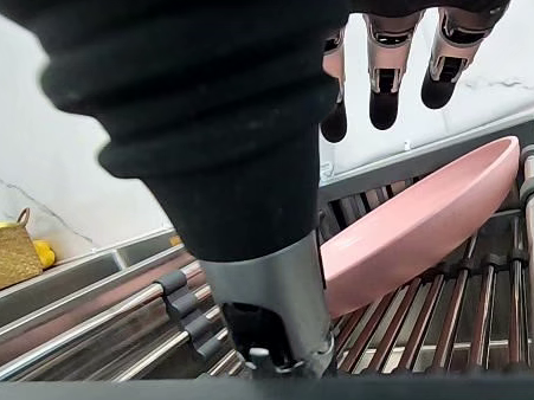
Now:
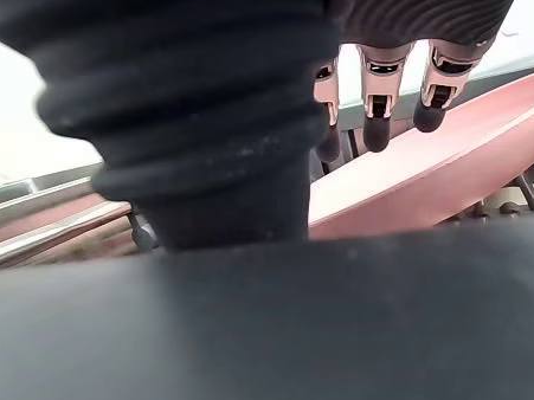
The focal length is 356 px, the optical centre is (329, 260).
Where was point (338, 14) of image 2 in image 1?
on the gripper
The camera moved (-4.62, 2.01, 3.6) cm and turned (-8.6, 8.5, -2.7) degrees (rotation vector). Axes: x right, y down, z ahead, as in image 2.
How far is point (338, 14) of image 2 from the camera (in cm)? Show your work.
In image 1: it moves with the camera, so can't triangulate
Estimated depth ≈ 5.6 cm
